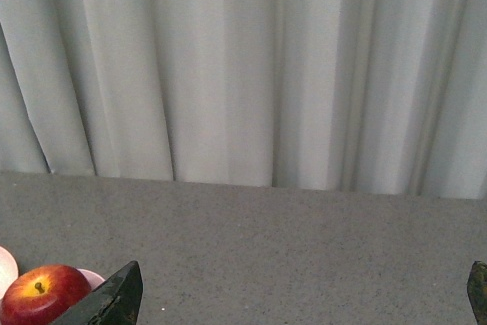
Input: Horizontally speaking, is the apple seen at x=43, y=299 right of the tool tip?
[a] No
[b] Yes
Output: [a] No
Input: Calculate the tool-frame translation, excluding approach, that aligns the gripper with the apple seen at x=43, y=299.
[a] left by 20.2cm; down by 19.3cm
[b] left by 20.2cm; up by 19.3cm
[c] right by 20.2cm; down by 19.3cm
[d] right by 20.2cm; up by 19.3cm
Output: [a] left by 20.2cm; down by 19.3cm
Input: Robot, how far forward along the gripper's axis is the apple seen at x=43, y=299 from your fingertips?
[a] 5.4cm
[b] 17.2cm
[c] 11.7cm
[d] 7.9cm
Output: [b] 17.2cm
